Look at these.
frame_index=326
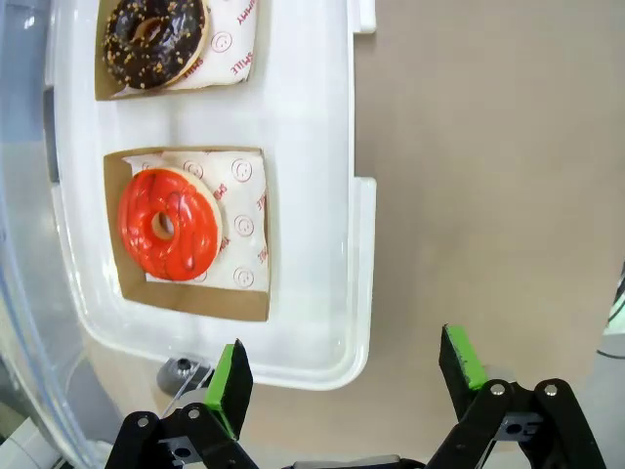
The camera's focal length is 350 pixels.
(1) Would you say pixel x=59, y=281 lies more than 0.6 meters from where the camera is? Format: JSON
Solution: {"estimate": false}
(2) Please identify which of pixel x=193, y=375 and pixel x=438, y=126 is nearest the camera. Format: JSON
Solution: {"estimate": "pixel x=438, y=126"}
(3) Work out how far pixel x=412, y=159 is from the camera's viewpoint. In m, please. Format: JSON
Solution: {"estimate_m": 0.246}
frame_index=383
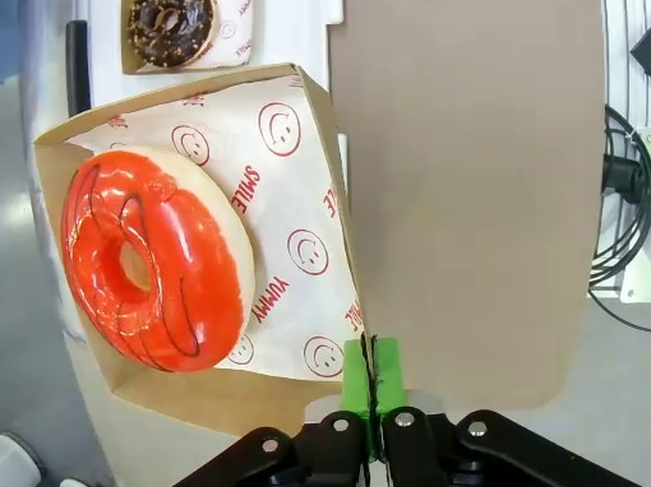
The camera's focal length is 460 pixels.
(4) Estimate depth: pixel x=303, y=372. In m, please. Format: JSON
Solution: {"estimate_m": 0.188}
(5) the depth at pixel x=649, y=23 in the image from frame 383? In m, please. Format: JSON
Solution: {"estimate_m": 0.437}
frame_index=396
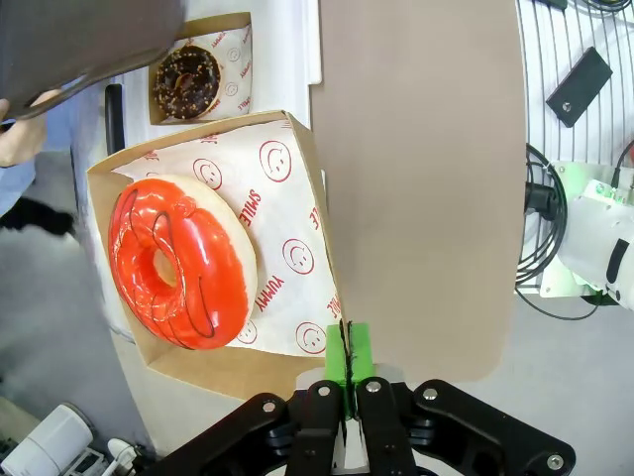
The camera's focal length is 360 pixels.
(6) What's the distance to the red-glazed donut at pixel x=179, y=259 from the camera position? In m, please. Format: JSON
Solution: {"estimate_m": 0.147}
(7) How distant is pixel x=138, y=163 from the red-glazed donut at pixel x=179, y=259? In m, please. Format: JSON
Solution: {"estimate_m": 0.068}
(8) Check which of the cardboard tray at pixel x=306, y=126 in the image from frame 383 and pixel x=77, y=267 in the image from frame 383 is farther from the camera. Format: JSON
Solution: {"estimate": "pixel x=77, y=267 in the image from frame 383"}
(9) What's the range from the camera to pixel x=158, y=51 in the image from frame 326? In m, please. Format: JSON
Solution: {"estimate_m": 0.218}
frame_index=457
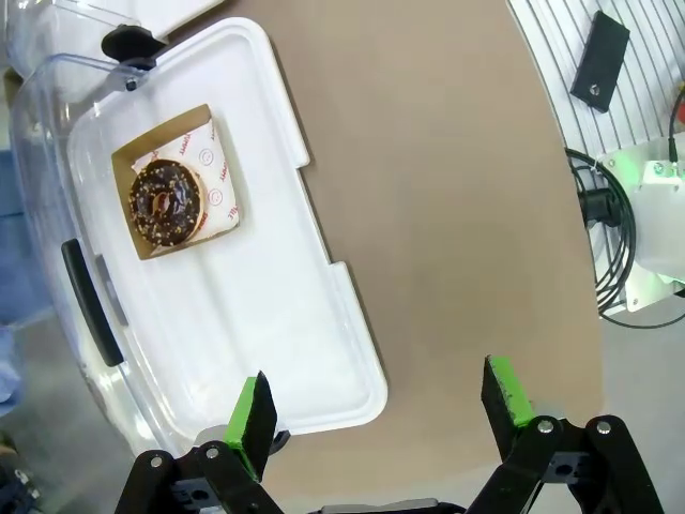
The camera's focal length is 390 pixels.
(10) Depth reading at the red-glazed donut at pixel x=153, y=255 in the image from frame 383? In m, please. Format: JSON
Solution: {"estimate_m": 0.147}
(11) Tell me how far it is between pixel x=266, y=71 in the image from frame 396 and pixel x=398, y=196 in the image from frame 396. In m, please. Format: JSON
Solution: {"estimate_m": 0.218}
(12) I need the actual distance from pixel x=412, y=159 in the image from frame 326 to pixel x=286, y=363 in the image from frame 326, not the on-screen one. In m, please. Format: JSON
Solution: {"estimate_m": 0.199}
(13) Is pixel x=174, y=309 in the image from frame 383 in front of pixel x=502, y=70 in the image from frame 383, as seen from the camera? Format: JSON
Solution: {"estimate": true}
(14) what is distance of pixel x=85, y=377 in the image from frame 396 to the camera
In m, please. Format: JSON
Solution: {"estimate_m": 1.970}
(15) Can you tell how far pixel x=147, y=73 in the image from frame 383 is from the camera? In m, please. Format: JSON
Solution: {"estimate_m": 0.411}
